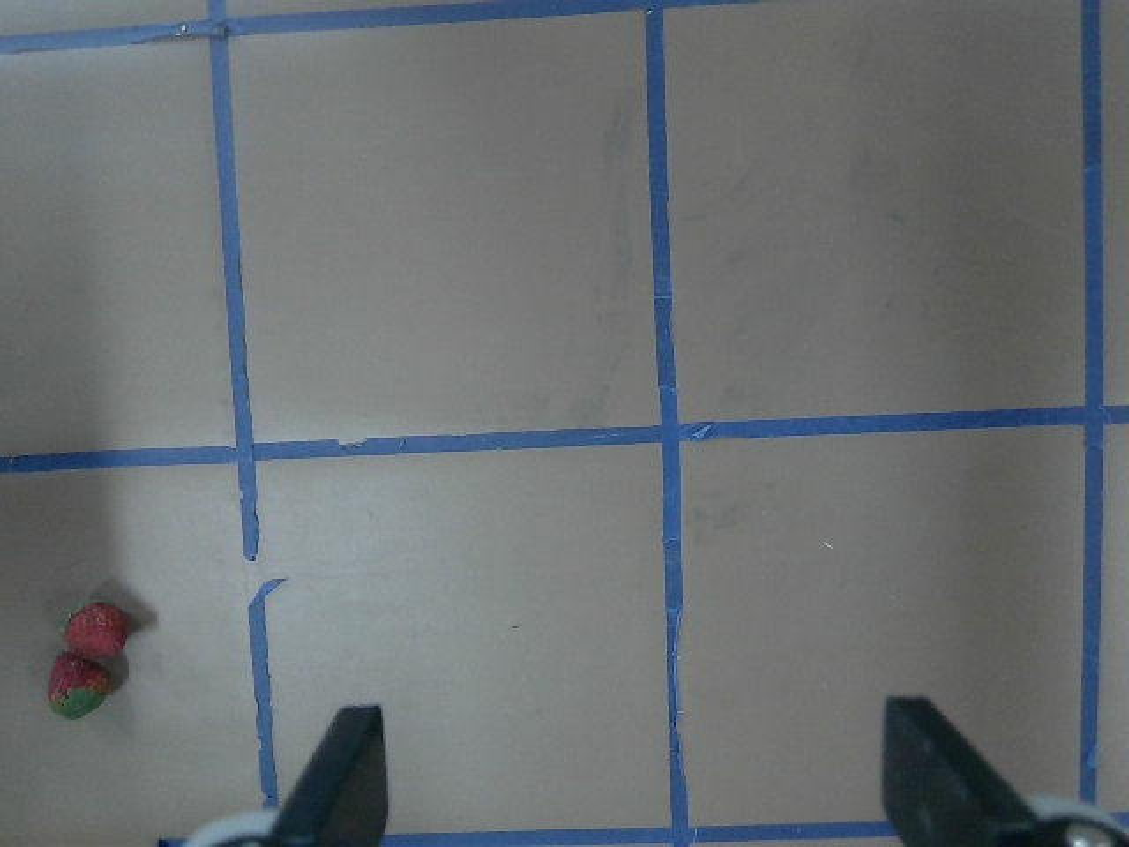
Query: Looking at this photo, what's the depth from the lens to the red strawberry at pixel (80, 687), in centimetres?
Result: 46.0 centimetres
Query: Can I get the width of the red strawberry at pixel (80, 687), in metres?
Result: 0.030 metres
